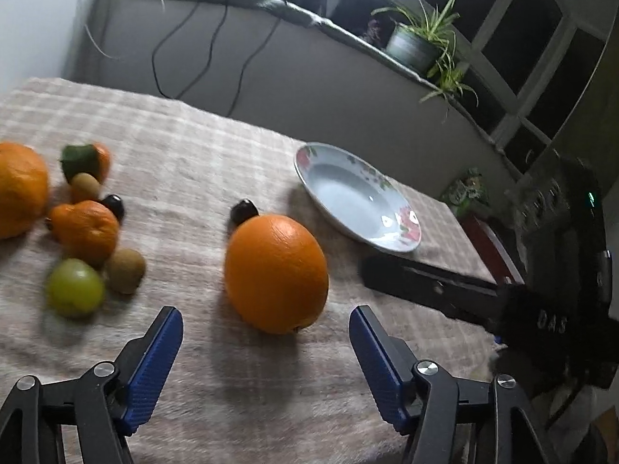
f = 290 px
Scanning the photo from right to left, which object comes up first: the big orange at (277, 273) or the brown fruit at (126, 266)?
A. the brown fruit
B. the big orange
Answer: B. the big orange
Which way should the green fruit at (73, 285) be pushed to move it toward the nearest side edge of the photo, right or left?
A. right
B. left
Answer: B. left
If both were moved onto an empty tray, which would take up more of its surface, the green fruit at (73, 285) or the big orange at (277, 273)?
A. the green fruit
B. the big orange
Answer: B. the big orange
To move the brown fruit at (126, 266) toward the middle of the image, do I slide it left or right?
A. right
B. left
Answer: A. right
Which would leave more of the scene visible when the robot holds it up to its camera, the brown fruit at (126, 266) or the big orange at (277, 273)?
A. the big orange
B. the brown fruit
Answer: B. the brown fruit
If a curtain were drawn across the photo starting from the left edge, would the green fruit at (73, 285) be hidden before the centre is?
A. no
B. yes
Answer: B. yes
